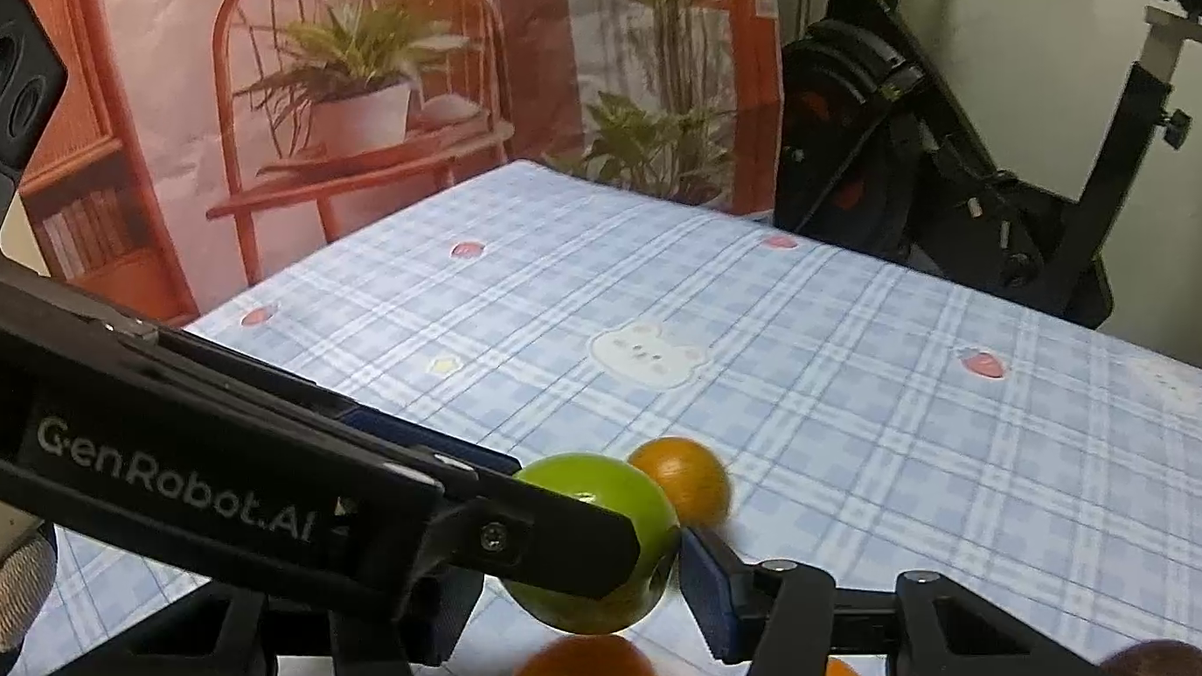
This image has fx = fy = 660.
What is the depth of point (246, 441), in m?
0.062
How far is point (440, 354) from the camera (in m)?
0.348
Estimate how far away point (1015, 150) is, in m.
0.955
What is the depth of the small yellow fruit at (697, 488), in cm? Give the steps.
True span ≈ 3.6 cm
Opposite edges: (656, 439), (724, 520)
Span in pixels = √((724 - 656)² + (520 - 439)²) = 106 px
Distance from the camera = focal length · true span / span in pixels = 660 · 3.6 / 106 = 22.4 cm
